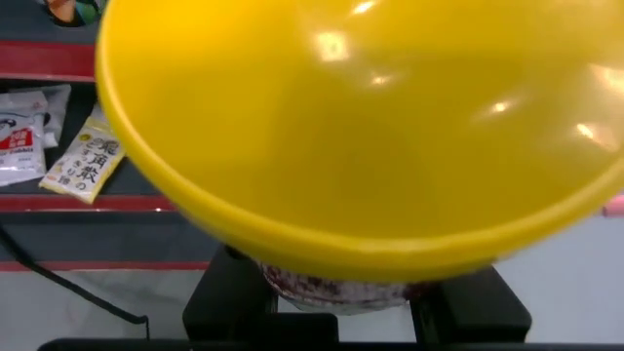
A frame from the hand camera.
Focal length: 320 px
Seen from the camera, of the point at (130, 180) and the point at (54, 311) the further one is the point at (54, 311).
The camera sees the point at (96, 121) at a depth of 76.9 centimeters.
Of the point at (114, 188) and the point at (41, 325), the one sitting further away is the point at (41, 325).
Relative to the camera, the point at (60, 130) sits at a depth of 76.1 centimeters.
